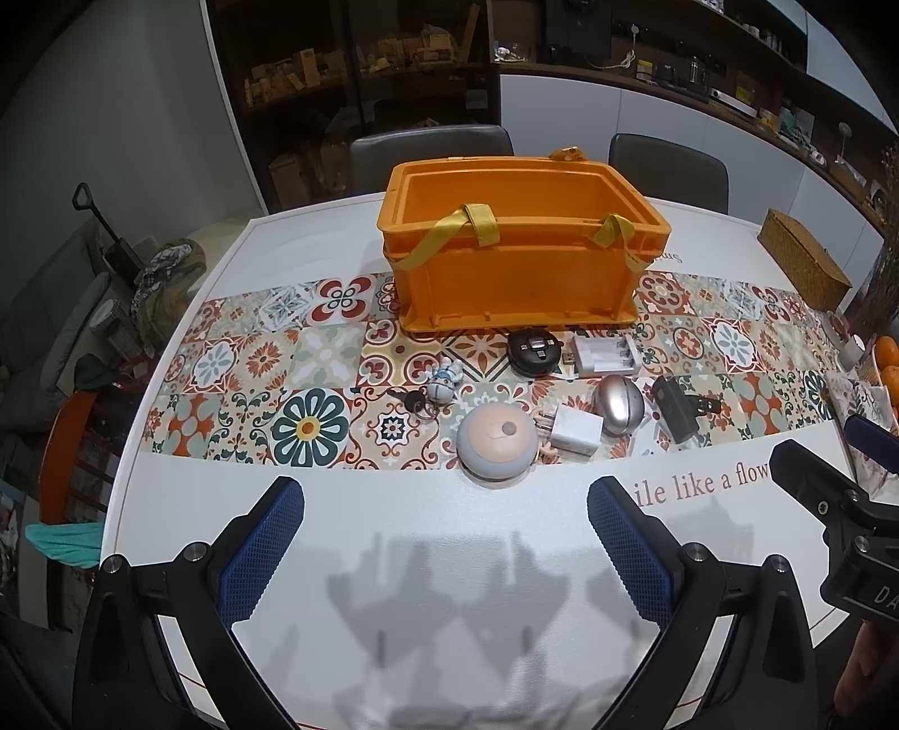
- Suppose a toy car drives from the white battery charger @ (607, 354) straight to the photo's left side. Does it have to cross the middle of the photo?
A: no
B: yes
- B
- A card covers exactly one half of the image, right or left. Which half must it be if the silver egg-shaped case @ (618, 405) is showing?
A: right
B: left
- B
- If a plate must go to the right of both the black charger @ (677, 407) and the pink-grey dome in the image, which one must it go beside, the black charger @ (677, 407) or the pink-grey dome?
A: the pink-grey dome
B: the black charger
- B
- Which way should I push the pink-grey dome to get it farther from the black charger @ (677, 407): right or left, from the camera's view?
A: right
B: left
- B
